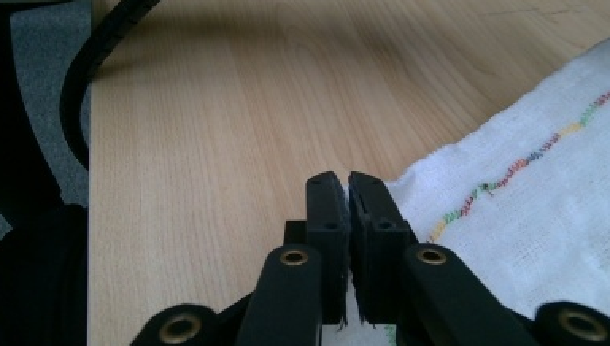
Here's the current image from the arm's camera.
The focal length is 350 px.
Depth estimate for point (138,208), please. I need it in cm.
16.1 cm
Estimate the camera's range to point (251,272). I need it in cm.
15.0 cm
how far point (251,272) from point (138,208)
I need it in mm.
61 mm
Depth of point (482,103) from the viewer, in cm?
22.2 cm
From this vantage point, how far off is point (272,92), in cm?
20.9 cm
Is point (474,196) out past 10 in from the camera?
No
